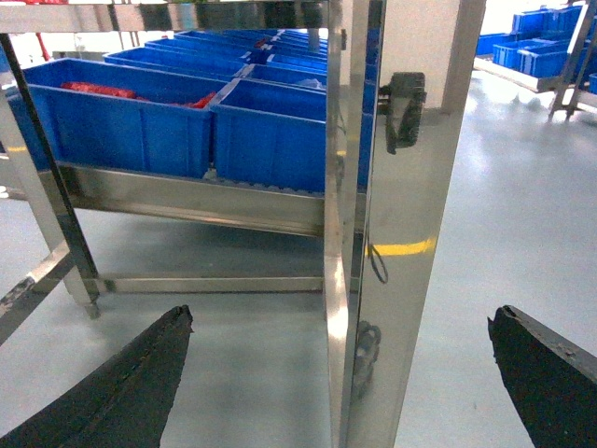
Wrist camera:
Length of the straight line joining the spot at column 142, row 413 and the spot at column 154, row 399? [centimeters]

0.5 cm

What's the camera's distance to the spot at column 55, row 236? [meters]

0.784 m

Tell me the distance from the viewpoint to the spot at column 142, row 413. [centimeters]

7.9 cm

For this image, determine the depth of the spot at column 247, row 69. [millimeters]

1352 mm

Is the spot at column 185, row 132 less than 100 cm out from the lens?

yep

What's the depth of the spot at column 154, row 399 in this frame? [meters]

0.084 m

